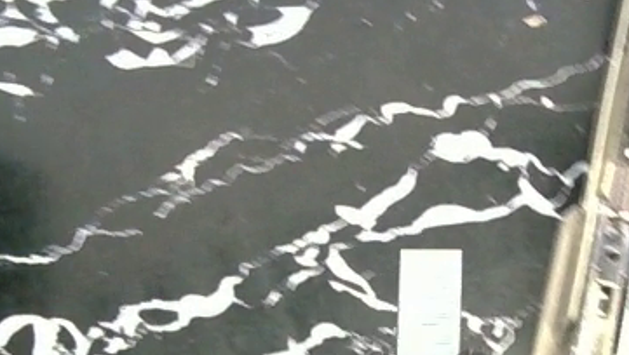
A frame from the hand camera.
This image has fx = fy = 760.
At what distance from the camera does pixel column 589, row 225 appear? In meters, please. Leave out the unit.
0.237
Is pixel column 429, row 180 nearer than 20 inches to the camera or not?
yes
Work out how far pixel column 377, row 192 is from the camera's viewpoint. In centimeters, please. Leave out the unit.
28.1
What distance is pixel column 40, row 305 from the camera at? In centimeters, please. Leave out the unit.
28.2
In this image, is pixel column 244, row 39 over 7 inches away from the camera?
yes
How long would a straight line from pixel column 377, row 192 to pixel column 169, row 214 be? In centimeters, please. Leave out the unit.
7.5
